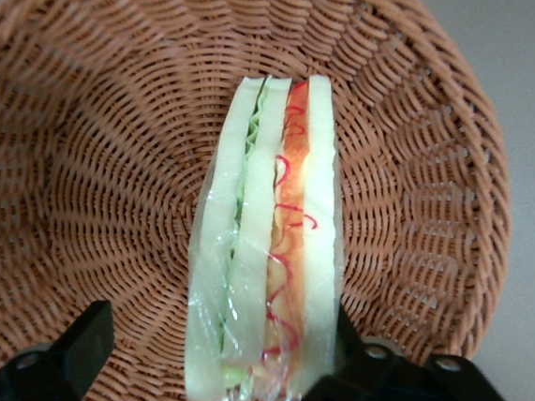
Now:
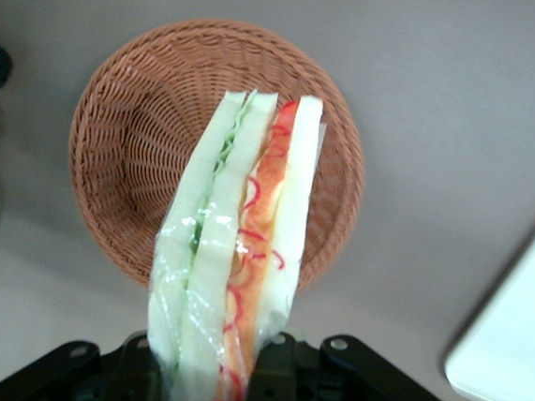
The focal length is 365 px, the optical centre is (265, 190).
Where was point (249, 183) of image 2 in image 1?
moved
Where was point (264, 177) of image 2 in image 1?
moved
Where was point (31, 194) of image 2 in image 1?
out of view
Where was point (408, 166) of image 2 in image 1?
[518, 295]
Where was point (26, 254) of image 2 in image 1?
out of view
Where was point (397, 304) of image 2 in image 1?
out of view
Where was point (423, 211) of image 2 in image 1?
[517, 368]
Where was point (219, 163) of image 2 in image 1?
moved
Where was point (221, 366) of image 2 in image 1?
moved
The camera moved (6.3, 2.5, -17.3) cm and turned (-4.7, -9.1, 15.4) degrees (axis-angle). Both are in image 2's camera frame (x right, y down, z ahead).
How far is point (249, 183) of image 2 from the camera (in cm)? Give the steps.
Same point in image 1: it moved, so can't triangulate
Depth by eye: about 12.4 cm
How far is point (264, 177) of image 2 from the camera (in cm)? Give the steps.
Same point in image 1: it moved, so can't triangulate
Depth by eye: about 12.5 cm
